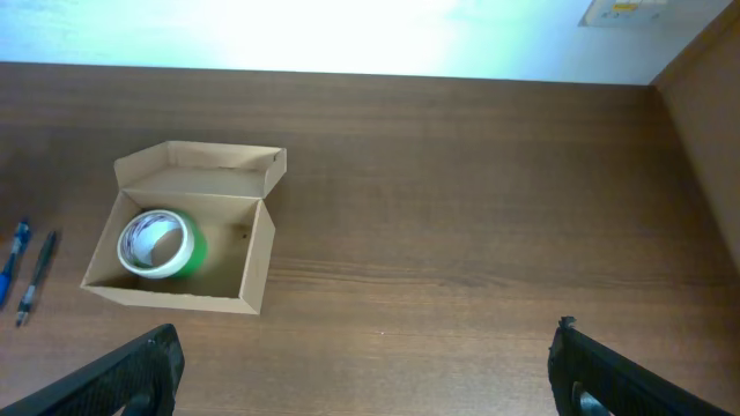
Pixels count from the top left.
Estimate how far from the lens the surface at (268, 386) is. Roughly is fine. 49 cm
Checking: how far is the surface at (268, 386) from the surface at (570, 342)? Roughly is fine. 48 cm
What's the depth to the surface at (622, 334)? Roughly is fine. 54 cm
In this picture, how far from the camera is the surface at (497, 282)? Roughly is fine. 56 cm
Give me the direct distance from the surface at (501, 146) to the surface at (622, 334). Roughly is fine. 35 cm
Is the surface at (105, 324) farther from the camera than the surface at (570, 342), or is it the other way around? the surface at (105, 324)
